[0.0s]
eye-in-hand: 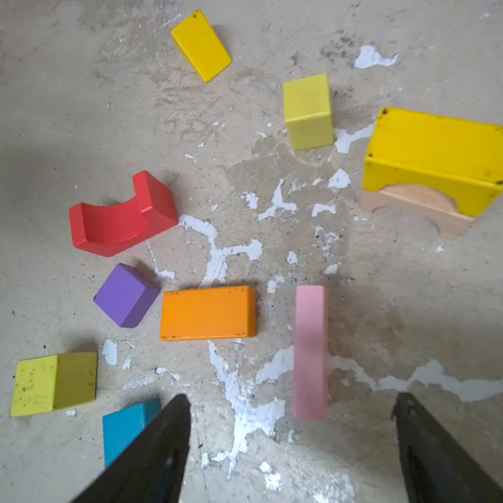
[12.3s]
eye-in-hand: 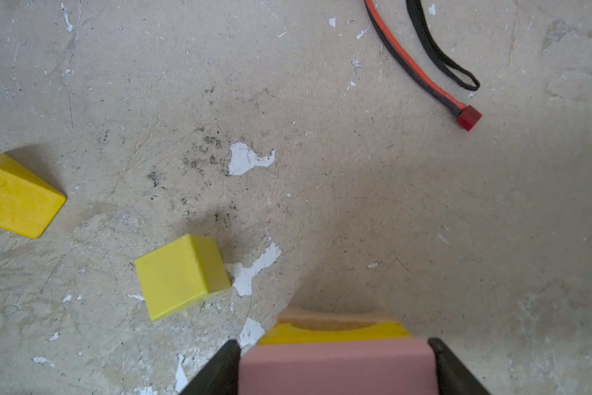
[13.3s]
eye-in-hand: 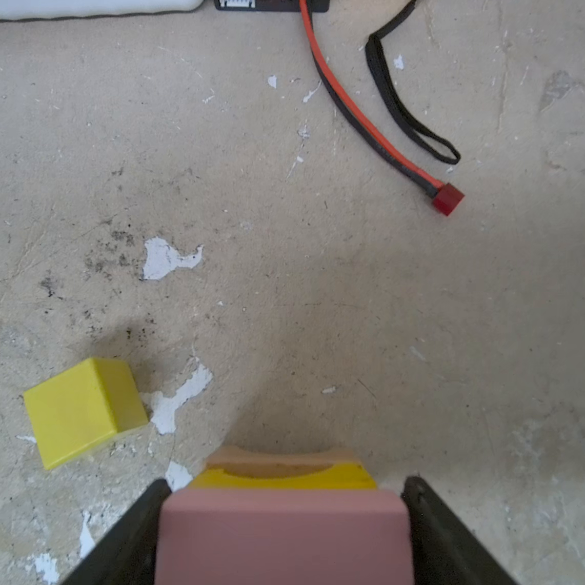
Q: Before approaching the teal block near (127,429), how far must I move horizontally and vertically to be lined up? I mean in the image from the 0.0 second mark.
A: Aiming the tool tip at the teal block near (127,429) without moving forward requires 9.4 cm left and 7.3 cm down.
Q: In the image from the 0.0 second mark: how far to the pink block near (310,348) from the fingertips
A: The Euclidean distance from the gripper fingertips to the pink block near (310,348) is 4.9 cm.
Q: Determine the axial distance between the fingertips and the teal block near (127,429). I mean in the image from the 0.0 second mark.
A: Ignoring sideways offset, the teal block near (127,429) is ahead of the fingertips along the gripper's pointing direction by 4.2 cm.
